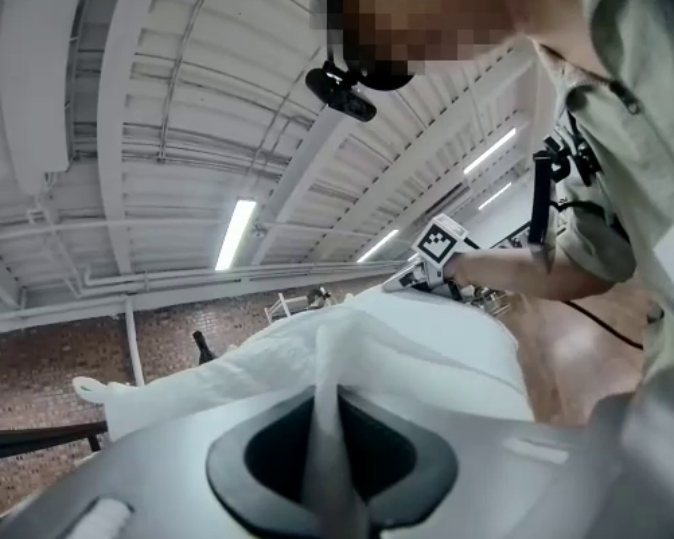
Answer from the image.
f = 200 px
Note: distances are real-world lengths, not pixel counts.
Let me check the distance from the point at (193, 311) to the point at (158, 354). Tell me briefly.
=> I'd say 2.7 feet.
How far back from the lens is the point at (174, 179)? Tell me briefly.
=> About 5.4 feet.
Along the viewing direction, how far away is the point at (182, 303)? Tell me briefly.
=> It's about 8.5 feet away.
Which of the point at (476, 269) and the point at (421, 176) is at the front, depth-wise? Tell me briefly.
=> The nearer one is the point at (476, 269).
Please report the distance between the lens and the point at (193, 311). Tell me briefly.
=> 8.7 feet or so.
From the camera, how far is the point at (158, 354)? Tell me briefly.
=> Roughly 6.5 feet from the viewpoint.
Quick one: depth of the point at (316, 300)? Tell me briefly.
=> Approximately 8.2 feet.
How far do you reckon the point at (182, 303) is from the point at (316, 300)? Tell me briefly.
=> That's roughly 6.9 feet.
